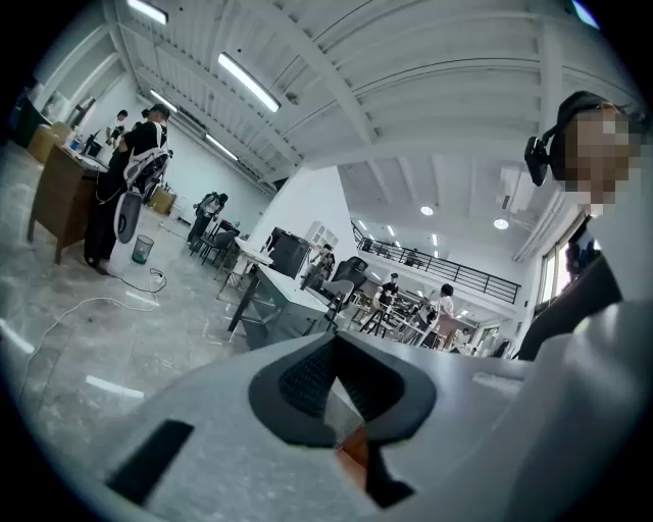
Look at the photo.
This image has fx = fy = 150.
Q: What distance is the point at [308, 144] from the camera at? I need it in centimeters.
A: 248.3 centimeters.
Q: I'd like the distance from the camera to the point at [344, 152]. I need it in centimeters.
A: 200.9 centimeters.
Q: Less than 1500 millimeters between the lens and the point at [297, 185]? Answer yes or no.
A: No.
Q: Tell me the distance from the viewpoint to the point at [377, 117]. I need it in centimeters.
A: 144.9 centimeters.
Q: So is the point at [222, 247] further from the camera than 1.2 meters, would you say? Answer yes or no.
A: Yes.
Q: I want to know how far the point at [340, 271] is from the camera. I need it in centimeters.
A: 216.4 centimeters.
